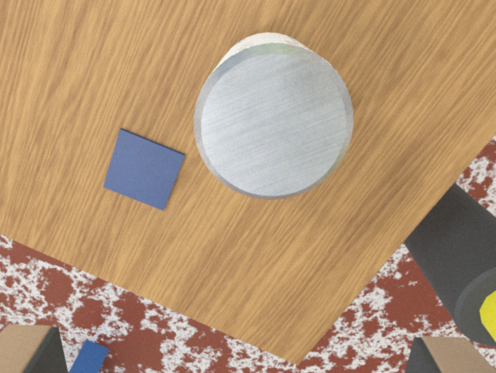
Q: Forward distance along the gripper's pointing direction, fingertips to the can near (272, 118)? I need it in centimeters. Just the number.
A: 11.2
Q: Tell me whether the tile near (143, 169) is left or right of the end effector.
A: left
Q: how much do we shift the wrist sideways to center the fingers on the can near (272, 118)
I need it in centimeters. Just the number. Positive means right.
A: +1.5
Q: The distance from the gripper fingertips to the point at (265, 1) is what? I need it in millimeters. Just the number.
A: 235
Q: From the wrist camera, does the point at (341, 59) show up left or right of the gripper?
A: right
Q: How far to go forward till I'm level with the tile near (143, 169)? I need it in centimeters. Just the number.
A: 22.2
